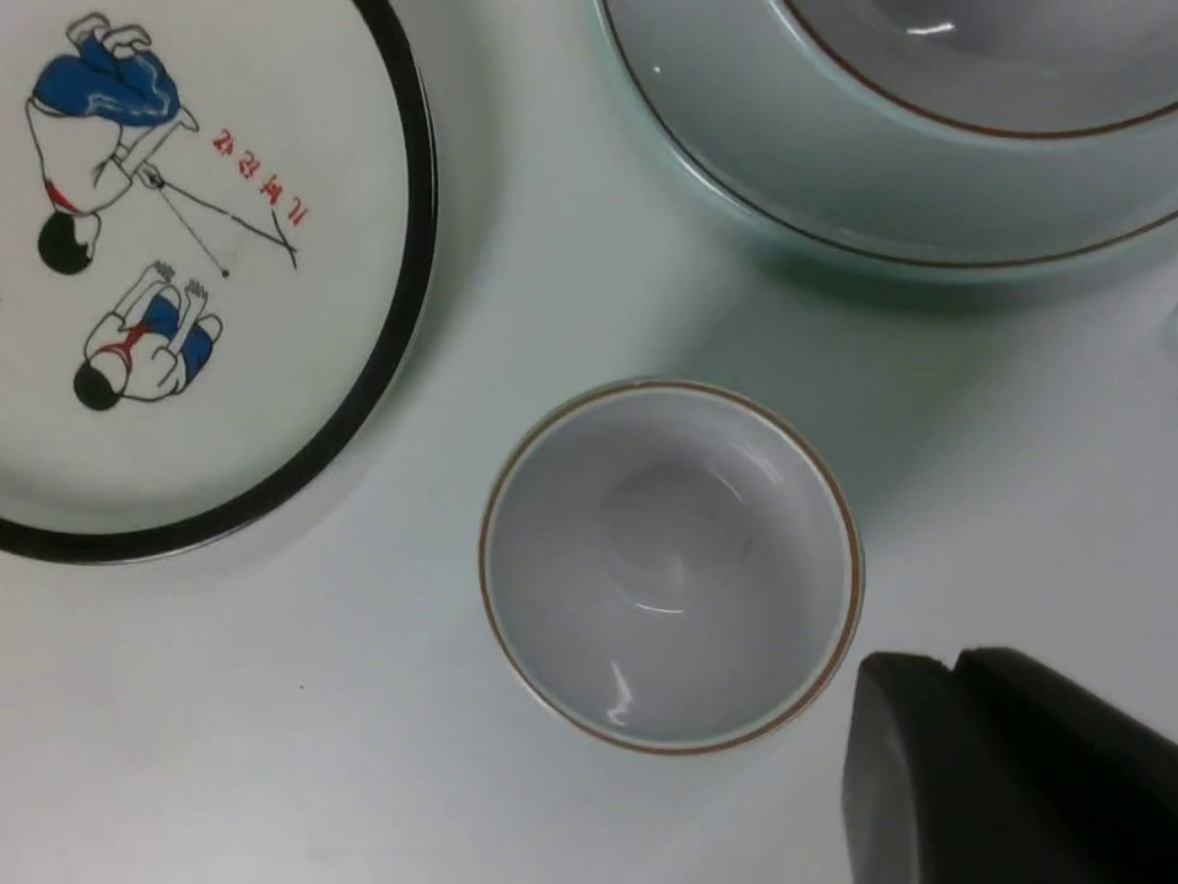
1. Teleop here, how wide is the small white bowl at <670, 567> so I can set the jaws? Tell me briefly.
Approximately 2.8 in.
